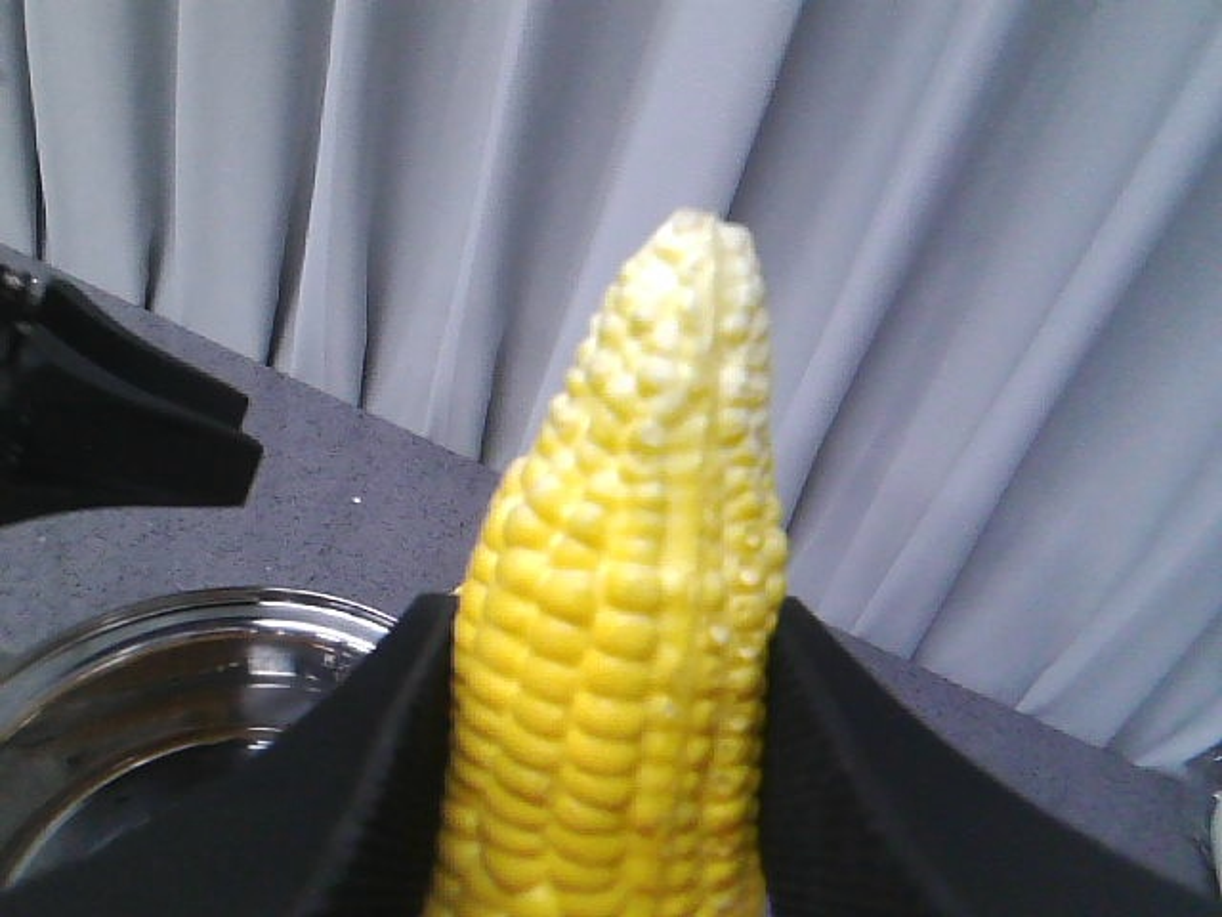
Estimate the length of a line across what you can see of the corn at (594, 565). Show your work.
Physical span ≈ 3.4 cm
Edges: (472, 557), (783, 578)
Apparent span = √((783 - 472)² + (578 - 557)²) = 312 px
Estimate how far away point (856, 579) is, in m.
0.742
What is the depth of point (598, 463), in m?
0.096
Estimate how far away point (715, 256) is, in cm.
9.7
